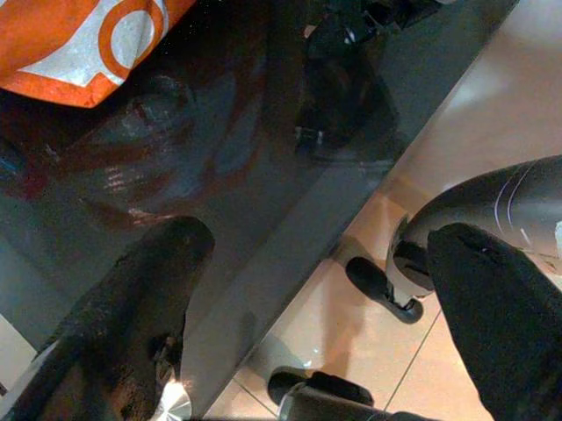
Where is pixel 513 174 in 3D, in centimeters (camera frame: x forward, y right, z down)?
(32.9, 21.3, -3.3)

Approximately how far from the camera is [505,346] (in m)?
0.07

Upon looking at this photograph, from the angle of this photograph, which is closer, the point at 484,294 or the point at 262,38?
the point at 484,294

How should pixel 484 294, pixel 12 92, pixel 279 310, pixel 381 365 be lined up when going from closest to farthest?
pixel 484 294
pixel 279 310
pixel 12 92
pixel 381 365

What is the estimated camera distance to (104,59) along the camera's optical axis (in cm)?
25.6

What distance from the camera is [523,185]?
309 millimetres

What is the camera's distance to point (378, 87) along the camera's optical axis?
0.903ft

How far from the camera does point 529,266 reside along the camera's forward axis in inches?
2.84

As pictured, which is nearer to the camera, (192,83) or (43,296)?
(43,296)

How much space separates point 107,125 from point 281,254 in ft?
0.53

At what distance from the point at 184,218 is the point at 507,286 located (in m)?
0.08

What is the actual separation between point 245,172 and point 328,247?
0.257 ft

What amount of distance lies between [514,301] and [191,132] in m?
0.24

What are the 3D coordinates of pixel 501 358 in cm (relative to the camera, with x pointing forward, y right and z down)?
(6.8, 4.2, 2.8)

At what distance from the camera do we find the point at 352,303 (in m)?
0.84

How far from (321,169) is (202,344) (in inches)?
5.45

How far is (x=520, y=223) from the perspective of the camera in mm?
305

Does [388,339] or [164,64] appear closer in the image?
[164,64]

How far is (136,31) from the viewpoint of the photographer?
0.26 meters

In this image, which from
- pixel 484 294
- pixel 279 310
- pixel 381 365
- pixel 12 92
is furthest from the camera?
pixel 381 365

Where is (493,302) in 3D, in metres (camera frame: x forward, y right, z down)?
(0.073, 0.043, 0.019)

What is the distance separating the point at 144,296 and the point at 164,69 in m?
0.26

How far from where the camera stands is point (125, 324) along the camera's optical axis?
6.1 cm
